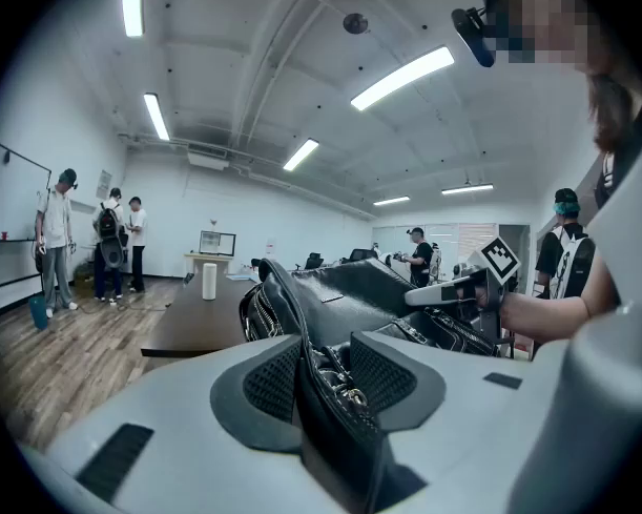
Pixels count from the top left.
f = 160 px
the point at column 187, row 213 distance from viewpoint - 326 centimeters
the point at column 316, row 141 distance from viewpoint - 232 centimeters
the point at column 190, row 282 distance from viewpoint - 92 centimeters
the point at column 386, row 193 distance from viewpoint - 569 centimeters
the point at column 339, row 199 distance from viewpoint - 550 centimeters
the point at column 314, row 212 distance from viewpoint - 520 centimeters
